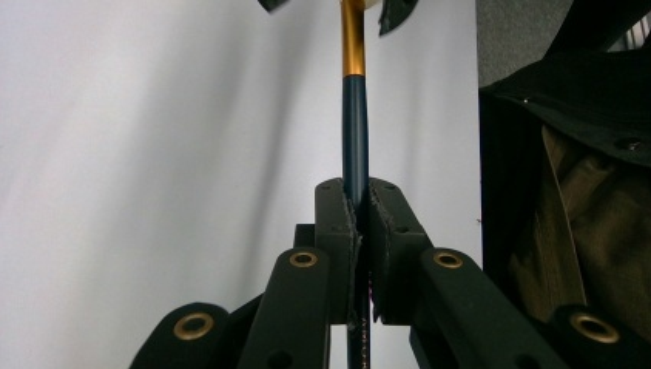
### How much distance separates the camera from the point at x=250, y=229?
19.6 centimetres.

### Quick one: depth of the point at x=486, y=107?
35.4 centimetres.

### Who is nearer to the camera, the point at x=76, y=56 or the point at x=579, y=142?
The point at x=76, y=56.

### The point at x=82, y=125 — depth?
21.0 centimetres.

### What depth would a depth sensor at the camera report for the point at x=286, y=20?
24.5 centimetres.

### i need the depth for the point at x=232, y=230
19.5 centimetres.

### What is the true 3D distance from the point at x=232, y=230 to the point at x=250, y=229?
1.1 centimetres.

